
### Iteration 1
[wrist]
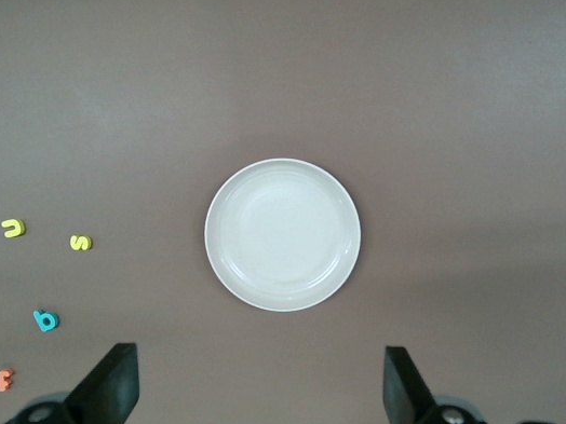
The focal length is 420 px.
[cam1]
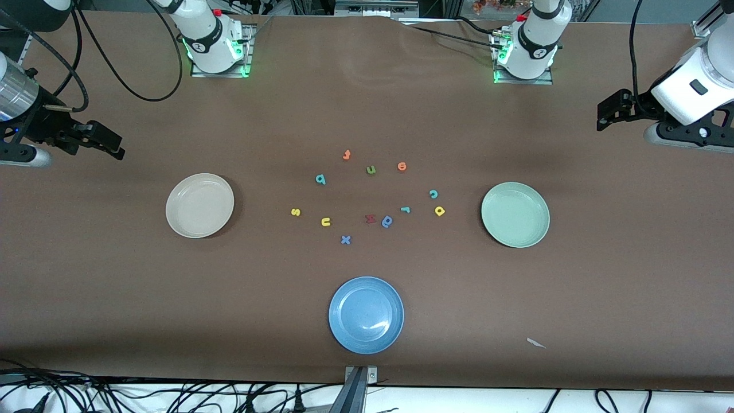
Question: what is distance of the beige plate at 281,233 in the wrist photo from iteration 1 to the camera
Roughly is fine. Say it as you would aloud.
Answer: Fifty-five centimetres


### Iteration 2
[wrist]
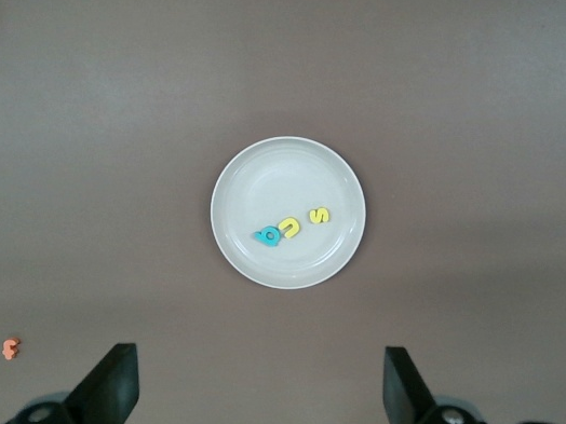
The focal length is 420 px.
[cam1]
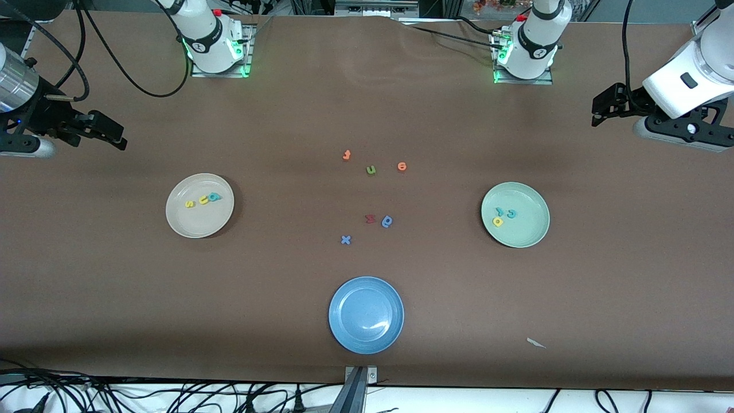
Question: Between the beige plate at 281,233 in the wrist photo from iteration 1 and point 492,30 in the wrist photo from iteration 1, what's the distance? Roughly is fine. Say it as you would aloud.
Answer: Thirty-seven centimetres

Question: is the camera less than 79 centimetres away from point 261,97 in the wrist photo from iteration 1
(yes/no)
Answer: Yes

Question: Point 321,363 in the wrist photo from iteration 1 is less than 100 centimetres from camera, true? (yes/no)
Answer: Yes

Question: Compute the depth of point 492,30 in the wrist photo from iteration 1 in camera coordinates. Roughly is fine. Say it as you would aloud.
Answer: Fifty centimetres

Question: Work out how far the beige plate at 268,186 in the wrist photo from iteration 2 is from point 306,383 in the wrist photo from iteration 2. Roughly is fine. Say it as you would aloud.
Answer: Twenty-nine centimetres

